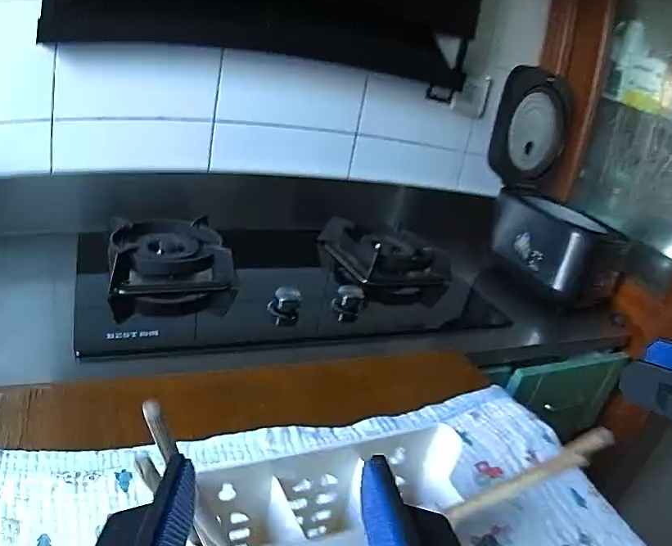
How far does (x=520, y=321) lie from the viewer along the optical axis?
94.0 cm

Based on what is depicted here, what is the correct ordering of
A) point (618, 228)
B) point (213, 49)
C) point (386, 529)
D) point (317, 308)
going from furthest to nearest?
1. point (618, 228)
2. point (213, 49)
3. point (317, 308)
4. point (386, 529)

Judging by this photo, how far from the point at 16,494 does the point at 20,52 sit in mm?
806

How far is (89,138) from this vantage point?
0.891m

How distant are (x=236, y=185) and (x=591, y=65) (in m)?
0.966

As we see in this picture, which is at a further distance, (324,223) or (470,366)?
(324,223)

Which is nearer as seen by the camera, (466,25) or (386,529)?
(386,529)

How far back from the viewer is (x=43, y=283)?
2.343 feet

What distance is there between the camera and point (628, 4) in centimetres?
103.2

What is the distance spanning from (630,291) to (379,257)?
0.640 meters

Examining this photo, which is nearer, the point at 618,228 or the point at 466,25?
the point at 466,25

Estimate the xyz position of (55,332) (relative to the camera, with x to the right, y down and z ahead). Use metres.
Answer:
(-0.377, 0.072, 0.603)

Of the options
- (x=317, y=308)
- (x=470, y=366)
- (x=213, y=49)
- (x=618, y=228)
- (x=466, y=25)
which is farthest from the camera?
(x=618, y=228)

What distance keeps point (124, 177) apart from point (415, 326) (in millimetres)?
624

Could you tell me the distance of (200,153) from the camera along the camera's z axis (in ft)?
3.305

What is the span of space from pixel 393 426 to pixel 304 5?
0.797 m

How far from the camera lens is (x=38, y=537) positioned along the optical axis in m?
0.314

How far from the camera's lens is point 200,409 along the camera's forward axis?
20.37 inches

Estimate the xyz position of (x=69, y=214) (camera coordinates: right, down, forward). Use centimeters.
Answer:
(-52.4, -13.2, 90.6)

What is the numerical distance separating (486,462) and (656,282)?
31.65 inches

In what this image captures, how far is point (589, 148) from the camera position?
3.997 feet

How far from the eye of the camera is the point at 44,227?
0.888 meters

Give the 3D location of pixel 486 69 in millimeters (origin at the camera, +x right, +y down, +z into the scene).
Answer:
(396, -533, 1198)
